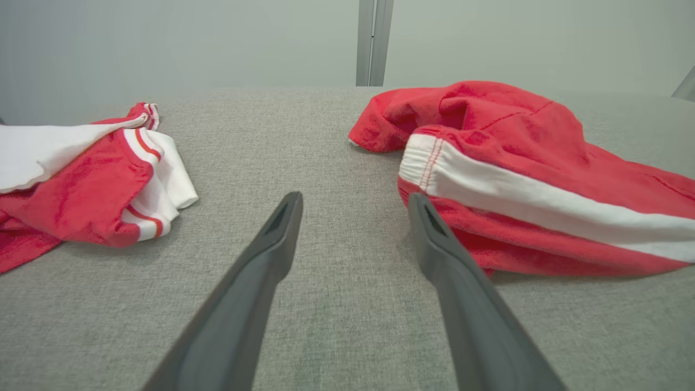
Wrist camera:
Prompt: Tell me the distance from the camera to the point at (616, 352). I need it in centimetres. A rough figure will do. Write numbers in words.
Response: Thirteen centimetres.

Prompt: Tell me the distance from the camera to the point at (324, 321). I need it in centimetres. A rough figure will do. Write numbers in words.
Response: Fourteen centimetres.

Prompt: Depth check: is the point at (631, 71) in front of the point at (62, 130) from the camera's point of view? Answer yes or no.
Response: No.

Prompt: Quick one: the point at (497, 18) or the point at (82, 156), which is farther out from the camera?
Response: The point at (497, 18).

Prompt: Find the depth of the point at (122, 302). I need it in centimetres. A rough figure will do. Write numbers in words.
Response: Fourteen centimetres.

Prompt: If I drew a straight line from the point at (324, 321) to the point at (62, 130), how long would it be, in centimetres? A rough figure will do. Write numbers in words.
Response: Twenty-four centimetres.

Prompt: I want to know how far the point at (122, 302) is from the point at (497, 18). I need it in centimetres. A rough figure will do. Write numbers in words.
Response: Eighty centimetres.

